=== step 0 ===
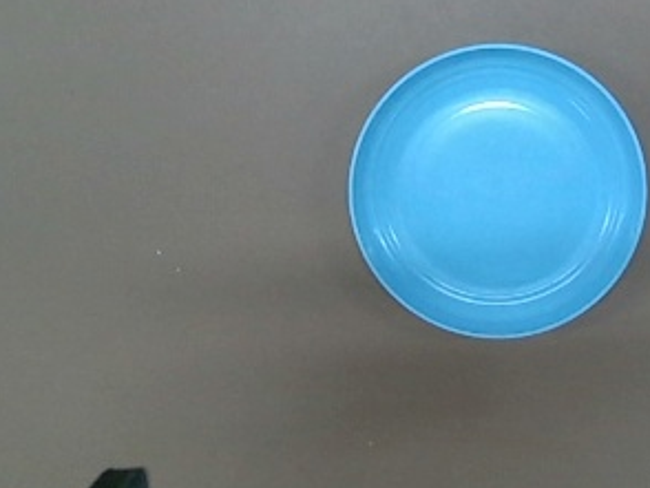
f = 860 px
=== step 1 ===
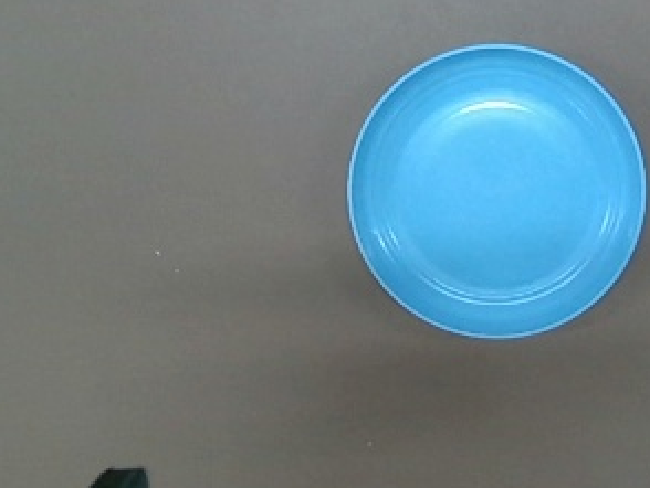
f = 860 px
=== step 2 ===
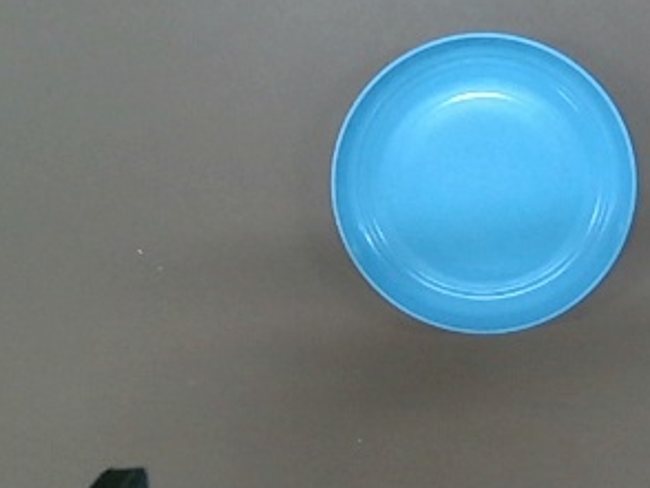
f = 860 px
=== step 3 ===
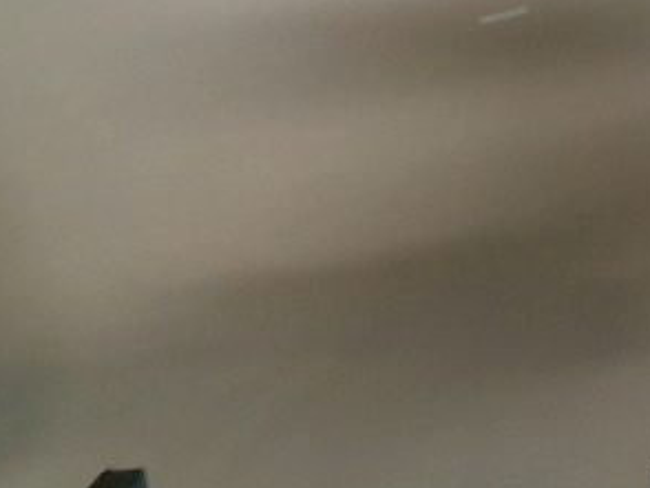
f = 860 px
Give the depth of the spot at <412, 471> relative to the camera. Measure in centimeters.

31.2 centimeters

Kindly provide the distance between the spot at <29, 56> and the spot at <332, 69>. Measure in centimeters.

9.0 centimeters

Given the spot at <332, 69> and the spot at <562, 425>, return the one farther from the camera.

The spot at <562, 425>

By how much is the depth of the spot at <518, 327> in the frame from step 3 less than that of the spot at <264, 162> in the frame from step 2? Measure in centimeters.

30.3 centimeters

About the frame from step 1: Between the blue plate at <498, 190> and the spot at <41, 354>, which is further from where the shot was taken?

The spot at <41, 354>

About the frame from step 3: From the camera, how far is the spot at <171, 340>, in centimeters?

30.1 centimeters

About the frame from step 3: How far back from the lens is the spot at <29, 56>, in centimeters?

26.8 centimeters

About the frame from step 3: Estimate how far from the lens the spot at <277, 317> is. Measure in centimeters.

29.4 centimeters

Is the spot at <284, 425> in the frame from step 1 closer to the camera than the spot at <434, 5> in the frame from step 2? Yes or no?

No

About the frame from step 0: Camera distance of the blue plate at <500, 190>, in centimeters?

57.0 centimeters

